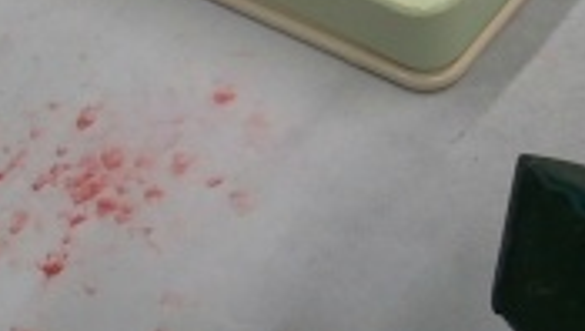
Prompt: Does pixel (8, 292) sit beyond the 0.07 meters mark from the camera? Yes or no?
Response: Yes

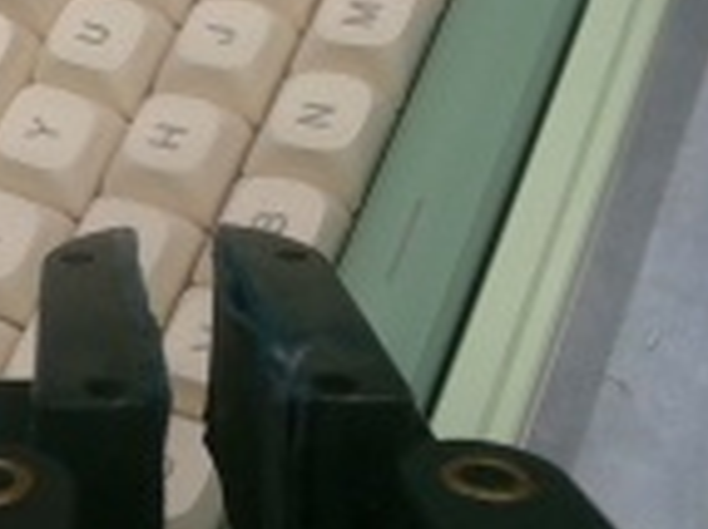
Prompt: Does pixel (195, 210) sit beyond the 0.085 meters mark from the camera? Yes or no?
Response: Yes

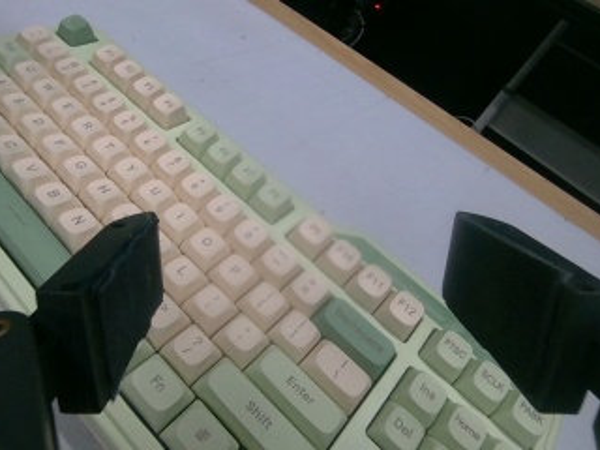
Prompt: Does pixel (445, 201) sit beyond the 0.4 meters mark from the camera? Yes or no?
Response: No

